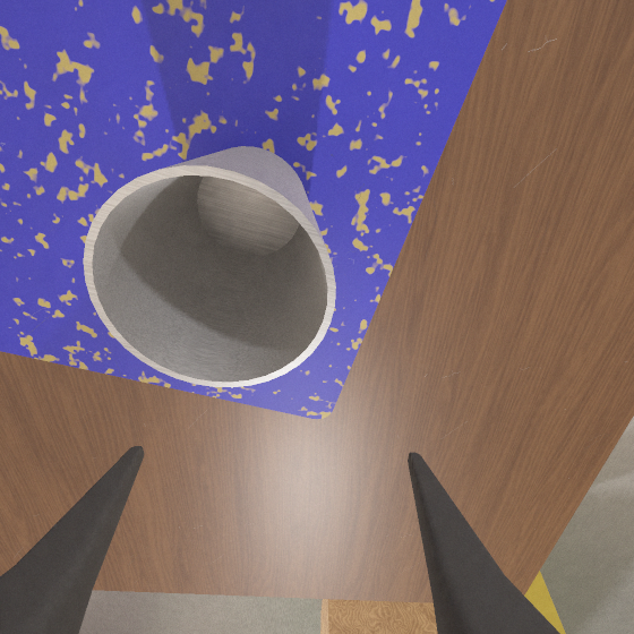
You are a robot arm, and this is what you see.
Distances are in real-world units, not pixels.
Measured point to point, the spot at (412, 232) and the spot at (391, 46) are nine centimetres apart.
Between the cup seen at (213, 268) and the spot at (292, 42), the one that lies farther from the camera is the cup seen at (213, 268).
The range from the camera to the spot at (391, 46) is twenty centimetres.
